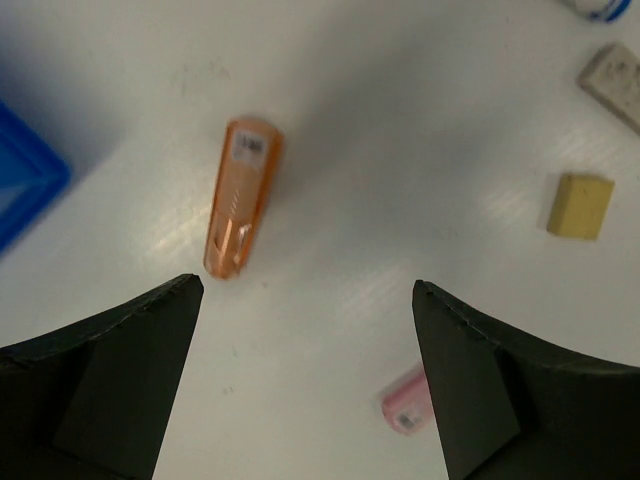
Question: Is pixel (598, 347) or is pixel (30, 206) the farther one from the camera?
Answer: pixel (598, 347)

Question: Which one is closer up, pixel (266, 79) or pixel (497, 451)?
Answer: pixel (497, 451)

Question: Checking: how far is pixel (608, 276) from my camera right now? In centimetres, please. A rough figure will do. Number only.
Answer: 22

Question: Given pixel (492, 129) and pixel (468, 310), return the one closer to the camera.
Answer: pixel (468, 310)

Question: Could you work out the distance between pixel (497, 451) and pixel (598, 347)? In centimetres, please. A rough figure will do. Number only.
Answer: 21

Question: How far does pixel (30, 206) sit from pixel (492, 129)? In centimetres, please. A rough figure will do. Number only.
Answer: 23

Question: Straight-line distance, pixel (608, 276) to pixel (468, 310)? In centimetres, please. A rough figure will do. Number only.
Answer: 17

